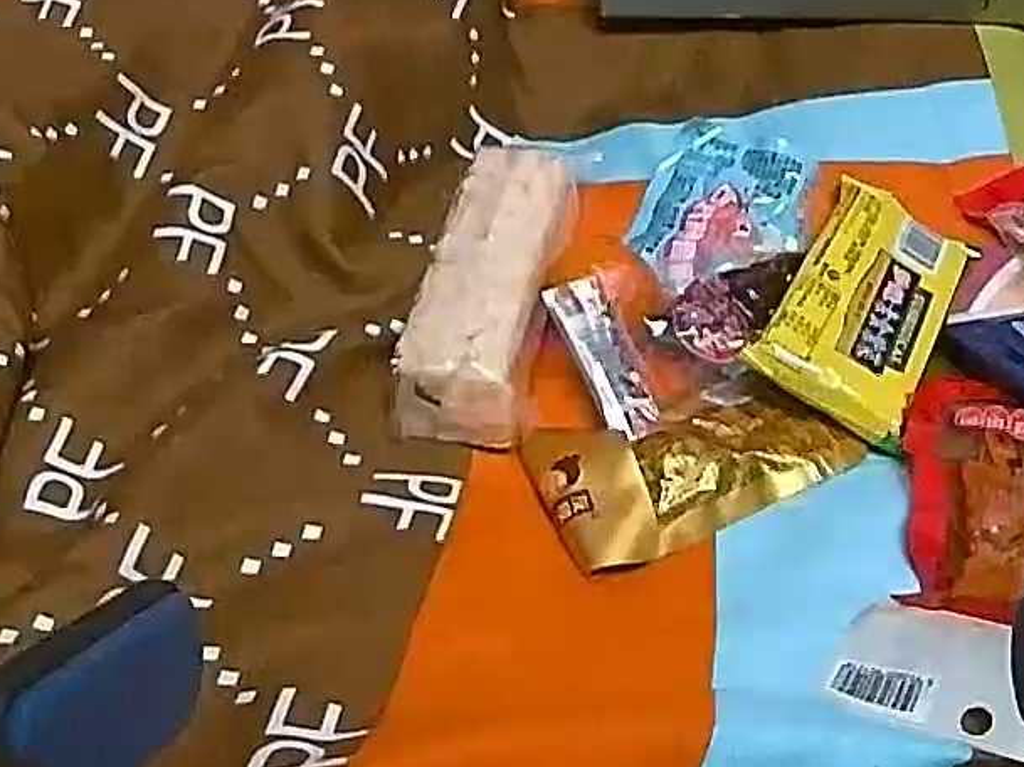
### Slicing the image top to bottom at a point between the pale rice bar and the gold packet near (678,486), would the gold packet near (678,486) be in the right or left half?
right

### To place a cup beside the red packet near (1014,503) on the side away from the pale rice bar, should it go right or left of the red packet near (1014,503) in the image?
right

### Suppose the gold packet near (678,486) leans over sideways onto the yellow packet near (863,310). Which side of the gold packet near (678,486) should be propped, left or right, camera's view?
right

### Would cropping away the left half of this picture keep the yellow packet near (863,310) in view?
yes

